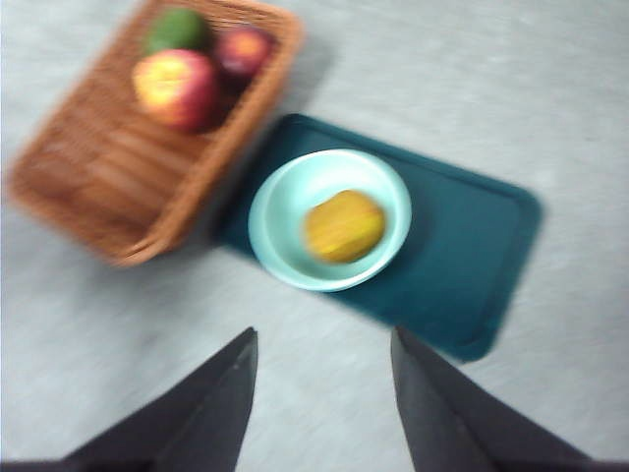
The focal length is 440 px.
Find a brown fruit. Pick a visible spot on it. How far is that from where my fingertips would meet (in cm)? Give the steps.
Where the fingertips would meet: pixel (325, 341), depth ≈ 12.3 cm
Brown fruit: pixel (344, 226), depth ≈ 35.2 cm
Forward = object depth − fingertip depth = 35.2 − 12.3 = 22.9 cm
Right of the fingertips ≈ 1.7 cm
Down from the fingertips ≈ -3.6 cm
Total distance = √(forward² + right² + down²) = √(22.9² + 1.7² + (-3.6)²) = 23.2 cm
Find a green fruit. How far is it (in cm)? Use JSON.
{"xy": [177, 29], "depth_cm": 44.0}
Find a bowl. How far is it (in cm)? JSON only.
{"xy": [285, 211], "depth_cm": 38.4}
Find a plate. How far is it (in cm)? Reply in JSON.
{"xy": [472, 256], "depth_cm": 37.3}
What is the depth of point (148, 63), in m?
0.416
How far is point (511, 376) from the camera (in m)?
0.335
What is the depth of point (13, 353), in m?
0.413
